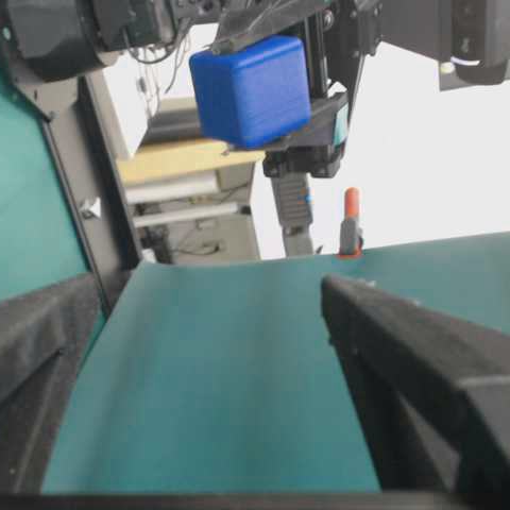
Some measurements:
What's the camera depth reading for the block at pixel (251, 89)?
301 millimeters
How wide must the gripper open to fit around the block at pixel (251, 89)?
52 millimeters
How far apart are the block at pixel (251, 89) and the orange-topped clamp at pixel (352, 218) in real space, point to point?
637 millimeters
